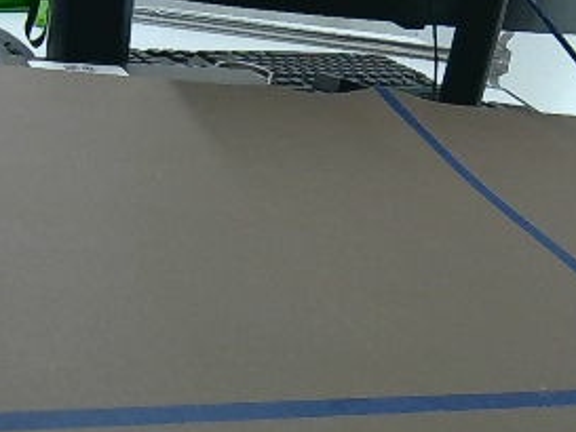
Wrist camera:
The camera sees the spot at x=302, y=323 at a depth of 41 cm.
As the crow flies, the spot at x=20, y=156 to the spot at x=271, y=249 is 15 cm.
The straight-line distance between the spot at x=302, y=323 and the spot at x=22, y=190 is 17 cm.
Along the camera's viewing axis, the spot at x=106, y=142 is 57 cm out.
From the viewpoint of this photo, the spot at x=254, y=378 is 37 cm away.
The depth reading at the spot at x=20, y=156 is 52 cm.
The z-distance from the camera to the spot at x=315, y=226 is 51 cm.
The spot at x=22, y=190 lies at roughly 49 cm from the camera.
